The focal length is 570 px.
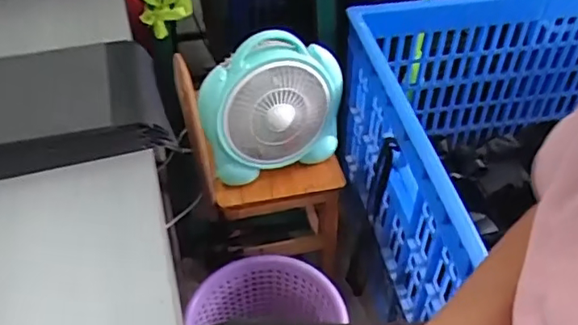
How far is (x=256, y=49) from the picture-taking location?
869 millimetres

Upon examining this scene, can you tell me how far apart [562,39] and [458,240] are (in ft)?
2.191

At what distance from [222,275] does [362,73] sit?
0.446 meters

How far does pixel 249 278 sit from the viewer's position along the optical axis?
104.1 cm

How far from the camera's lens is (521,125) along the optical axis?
1343 mm

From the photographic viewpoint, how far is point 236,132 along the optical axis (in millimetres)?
907

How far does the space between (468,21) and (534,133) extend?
373mm

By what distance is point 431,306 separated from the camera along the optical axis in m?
0.900

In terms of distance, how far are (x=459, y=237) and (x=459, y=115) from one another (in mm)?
602

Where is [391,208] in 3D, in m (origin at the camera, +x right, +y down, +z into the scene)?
(0.185, 0.084, 1.033)

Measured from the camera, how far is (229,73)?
850 mm

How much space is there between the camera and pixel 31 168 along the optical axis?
57.6 cm

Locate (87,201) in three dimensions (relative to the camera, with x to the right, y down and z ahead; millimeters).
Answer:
(-196, 38, 555)

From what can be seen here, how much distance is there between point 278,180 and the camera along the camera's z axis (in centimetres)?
97.2

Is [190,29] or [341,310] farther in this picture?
[190,29]

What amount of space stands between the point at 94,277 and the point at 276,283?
0.588m

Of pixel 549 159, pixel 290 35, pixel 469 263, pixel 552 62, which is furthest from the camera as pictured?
pixel 552 62

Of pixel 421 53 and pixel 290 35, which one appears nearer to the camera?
pixel 290 35

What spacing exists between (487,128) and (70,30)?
0.936m

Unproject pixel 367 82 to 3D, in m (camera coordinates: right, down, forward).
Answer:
(0.142, -0.143, 1.031)

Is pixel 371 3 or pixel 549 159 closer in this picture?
pixel 549 159

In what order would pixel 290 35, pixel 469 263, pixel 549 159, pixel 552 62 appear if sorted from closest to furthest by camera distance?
pixel 549 159 < pixel 469 263 < pixel 290 35 < pixel 552 62

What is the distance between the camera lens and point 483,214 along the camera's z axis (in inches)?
44.37
